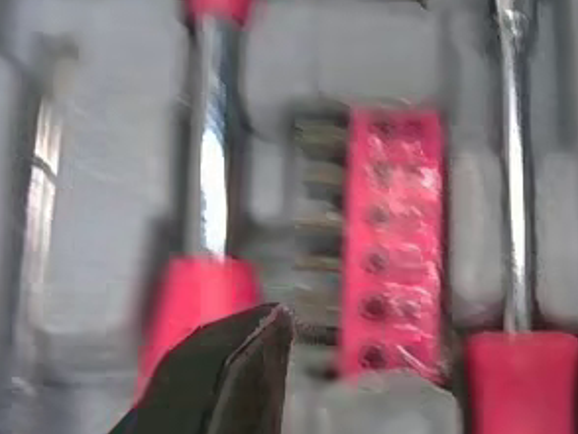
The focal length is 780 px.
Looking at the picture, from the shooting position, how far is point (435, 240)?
0.131m

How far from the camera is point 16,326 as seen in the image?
13.5 centimetres

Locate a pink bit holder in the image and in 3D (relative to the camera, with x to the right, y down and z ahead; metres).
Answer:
(384,215), at (0.017, 0.000, 0.133)

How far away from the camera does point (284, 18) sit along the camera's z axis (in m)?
0.148

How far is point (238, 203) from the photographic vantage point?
139 mm

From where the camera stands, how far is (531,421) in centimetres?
11.9

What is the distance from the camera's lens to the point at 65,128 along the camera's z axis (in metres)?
0.144

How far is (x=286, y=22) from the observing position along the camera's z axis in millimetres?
147

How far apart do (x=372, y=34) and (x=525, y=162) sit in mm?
37

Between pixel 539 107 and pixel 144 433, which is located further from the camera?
pixel 539 107

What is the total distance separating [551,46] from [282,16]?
0.052 meters

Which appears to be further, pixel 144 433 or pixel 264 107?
pixel 264 107

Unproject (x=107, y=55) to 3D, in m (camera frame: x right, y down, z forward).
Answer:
(-0.032, -0.029, 0.147)

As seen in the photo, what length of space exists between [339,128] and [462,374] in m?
0.049

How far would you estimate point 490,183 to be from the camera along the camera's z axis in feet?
0.453

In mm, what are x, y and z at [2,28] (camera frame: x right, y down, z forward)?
(-49, -33, 147)

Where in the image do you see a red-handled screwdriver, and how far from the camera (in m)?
[520, 431], 0.119 m

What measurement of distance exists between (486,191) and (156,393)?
81 mm
